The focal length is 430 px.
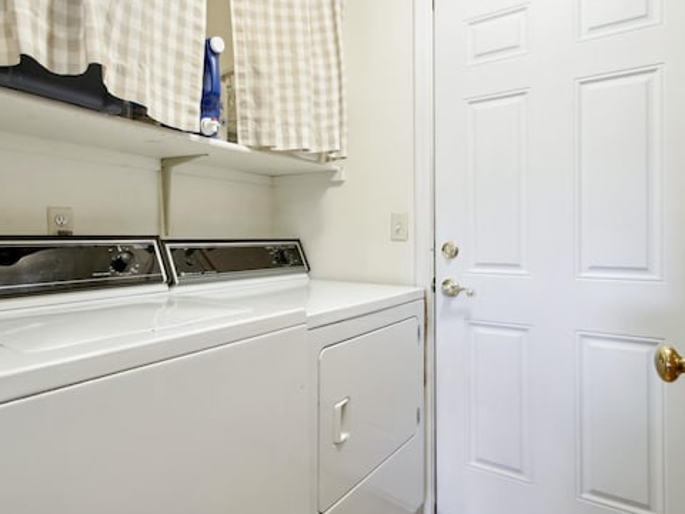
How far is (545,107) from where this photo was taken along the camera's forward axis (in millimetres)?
1586

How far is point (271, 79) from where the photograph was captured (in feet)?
5.09

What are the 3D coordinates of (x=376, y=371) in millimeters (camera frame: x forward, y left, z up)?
(1461, -110, -383)

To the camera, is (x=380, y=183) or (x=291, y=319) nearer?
(x=291, y=319)

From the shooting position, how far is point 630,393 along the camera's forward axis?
4.92 feet

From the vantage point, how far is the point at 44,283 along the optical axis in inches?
44.4

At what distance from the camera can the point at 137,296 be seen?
4.35ft

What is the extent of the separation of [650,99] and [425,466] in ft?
5.24

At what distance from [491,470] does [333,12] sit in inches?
77.2

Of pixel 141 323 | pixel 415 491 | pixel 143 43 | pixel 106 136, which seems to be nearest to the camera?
pixel 141 323

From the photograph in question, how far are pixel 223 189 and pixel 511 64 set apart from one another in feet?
4.30

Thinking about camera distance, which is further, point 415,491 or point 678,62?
point 415,491

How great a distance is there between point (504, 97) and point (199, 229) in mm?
1362

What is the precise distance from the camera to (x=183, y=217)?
179 cm

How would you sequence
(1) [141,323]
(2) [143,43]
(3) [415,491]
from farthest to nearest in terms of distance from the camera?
(3) [415,491] → (2) [143,43] → (1) [141,323]

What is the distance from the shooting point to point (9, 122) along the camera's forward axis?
1.15 metres

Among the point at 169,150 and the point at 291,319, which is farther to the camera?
the point at 169,150

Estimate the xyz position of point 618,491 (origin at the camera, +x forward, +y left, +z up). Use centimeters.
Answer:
(153, -93, -79)

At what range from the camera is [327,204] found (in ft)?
6.80

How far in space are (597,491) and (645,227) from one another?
92cm

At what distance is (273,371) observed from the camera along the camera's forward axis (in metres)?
1.00

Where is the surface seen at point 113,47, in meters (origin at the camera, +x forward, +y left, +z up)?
(1.03, 0.57, 0.52)

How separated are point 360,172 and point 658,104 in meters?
1.10
